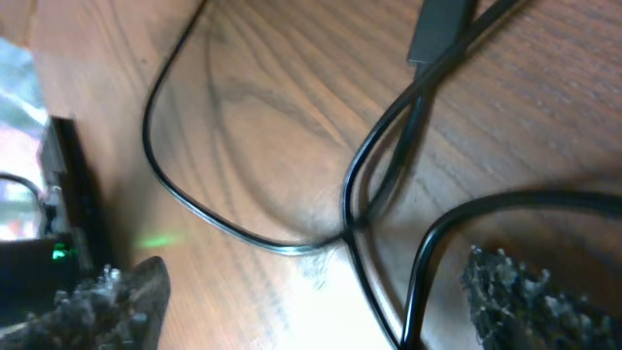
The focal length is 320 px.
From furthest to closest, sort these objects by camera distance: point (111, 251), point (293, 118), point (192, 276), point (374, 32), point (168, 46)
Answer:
point (111, 251), point (168, 46), point (192, 276), point (293, 118), point (374, 32)

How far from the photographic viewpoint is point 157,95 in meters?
0.240

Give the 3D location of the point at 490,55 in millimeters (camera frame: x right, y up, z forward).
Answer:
(58, 38, 100)

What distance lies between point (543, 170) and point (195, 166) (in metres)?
0.177

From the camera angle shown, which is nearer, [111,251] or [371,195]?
[371,195]

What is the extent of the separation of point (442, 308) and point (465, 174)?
44 mm

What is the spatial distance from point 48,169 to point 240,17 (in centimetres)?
30.3

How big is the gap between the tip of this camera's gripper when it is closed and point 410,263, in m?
0.039

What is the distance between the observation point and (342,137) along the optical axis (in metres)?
0.133

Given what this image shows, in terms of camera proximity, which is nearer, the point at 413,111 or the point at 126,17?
the point at 413,111

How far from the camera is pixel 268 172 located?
6.23 inches

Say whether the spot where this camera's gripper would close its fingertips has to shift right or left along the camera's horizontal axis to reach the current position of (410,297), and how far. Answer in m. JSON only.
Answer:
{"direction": "right", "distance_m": 0.035}

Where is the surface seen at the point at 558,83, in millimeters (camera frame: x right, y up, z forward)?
(71, 26, 88)

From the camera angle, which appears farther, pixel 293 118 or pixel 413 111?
pixel 293 118

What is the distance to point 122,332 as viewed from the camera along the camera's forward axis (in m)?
0.081

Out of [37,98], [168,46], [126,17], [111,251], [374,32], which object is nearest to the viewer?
[374,32]

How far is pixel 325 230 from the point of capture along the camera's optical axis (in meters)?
0.134

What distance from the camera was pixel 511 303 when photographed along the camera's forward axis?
7.7cm

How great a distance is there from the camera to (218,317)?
0.571 ft

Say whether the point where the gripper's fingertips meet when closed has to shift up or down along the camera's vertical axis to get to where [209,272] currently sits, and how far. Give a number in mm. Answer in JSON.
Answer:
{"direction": "down", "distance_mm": 22}

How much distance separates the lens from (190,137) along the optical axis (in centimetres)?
20.7

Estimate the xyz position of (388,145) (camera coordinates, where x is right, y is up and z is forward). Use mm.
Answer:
(30, 11, 120)

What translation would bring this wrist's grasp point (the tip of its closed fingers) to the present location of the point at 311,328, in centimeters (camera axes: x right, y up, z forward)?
(0.2, -3.1, 3.9)

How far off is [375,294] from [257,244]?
0.218 ft

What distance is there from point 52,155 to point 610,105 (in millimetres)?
439

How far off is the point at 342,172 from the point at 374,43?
0.054 m

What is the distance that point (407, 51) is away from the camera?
0.118 meters
